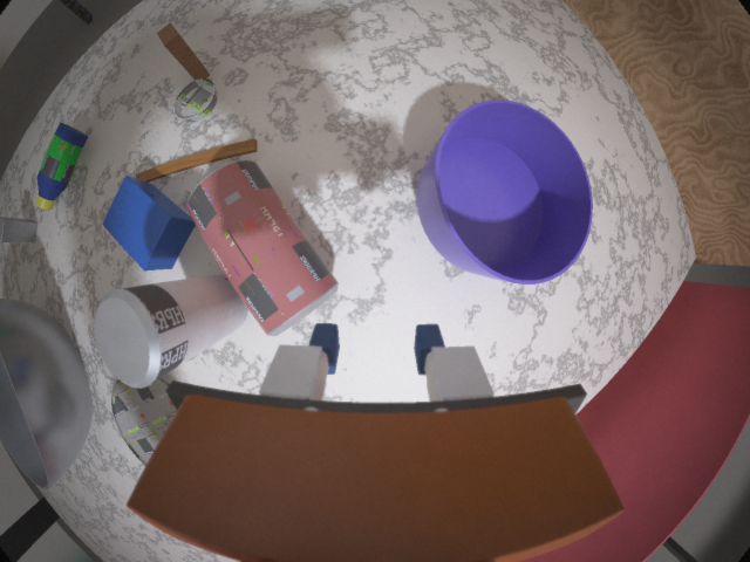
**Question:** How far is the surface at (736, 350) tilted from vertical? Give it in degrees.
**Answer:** 0

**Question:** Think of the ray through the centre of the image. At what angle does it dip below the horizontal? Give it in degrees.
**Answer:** 84

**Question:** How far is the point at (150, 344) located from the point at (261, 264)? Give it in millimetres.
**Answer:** 85

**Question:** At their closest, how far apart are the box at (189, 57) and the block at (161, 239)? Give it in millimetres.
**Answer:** 118

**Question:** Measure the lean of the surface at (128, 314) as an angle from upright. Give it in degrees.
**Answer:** 89

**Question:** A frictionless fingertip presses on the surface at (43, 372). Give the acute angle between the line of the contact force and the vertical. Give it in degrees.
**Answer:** 83

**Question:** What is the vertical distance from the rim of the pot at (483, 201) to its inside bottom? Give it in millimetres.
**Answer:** 66

